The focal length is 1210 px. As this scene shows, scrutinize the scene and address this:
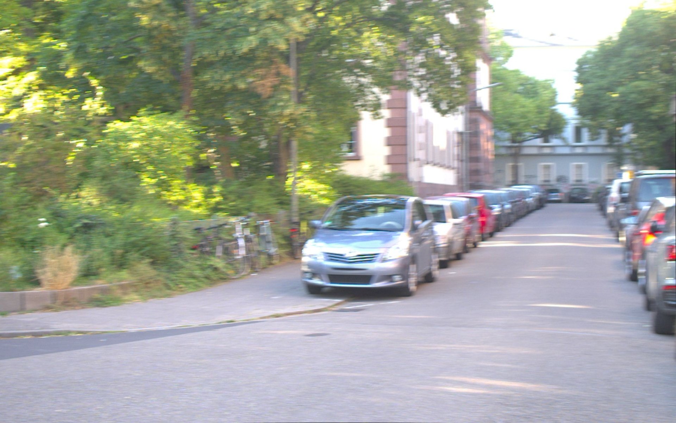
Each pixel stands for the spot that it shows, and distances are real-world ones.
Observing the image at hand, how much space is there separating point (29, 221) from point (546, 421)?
1177cm

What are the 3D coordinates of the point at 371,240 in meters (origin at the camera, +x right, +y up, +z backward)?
(0.57, -0.53, -19.37)

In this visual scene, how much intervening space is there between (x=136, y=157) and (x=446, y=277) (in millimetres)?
6500

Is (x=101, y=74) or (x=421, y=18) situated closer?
(x=101, y=74)

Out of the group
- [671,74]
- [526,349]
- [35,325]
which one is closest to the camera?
[526,349]

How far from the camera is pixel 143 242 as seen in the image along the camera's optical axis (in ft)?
62.6

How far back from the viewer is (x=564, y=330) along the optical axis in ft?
48.2

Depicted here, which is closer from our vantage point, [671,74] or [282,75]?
[282,75]

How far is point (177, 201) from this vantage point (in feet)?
80.6

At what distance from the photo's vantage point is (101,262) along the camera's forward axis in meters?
18.2

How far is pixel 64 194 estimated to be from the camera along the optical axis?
63.7 ft

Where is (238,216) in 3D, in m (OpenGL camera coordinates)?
(-1.99, -0.19, -24.71)

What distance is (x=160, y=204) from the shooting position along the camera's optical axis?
22790 mm

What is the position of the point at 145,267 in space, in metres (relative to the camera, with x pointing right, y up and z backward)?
(-2.98, -0.93, -18.85)

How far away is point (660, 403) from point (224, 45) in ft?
52.1

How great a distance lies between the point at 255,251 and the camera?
76.0ft

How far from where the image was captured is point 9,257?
17.6m

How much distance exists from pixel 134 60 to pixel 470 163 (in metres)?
50.9

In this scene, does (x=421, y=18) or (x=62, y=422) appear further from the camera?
(x=421, y=18)

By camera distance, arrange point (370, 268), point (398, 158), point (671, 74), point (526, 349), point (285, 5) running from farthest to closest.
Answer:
point (671, 74) → point (398, 158) → point (285, 5) → point (370, 268) → point (526, 349)

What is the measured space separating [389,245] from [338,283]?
1.01 metres

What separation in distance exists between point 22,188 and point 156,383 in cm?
1274

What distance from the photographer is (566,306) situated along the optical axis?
17.8 metres
